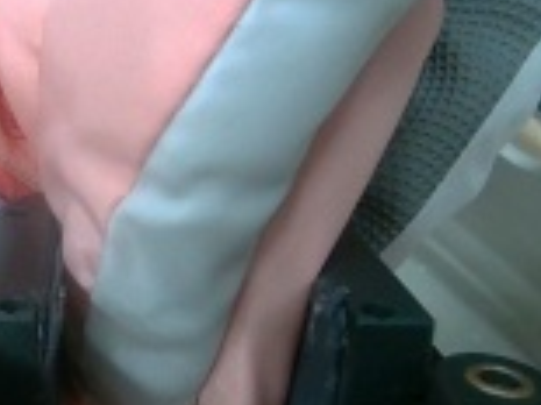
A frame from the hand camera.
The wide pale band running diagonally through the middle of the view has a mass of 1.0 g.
Prompt: I'm wondering how far the point at x=186, y=15 is from the point at x=207, y=19.
Response: 2 millimeters

Prompt: I'd like the distance from the camera to the point at x=186, y=15.
Response: 67 millimeters

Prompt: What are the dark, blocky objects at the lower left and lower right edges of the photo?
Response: Gripper jaws

Prompt: Now find how far the point at x=5, y=267 is from the point at x=277, y=246.
Response: 28 millimeters

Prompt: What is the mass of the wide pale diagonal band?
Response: Its mass is 1.0 g.

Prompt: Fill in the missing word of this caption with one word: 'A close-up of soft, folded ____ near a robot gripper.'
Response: Fabric

Prompt: Is the point at x=455, y=40 more remote from the camera than the point at x=5, y=267? Return a boolean.
Response: true

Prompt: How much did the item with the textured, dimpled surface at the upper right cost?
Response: The photo doesn't show a price, so I can't tell what it cost.

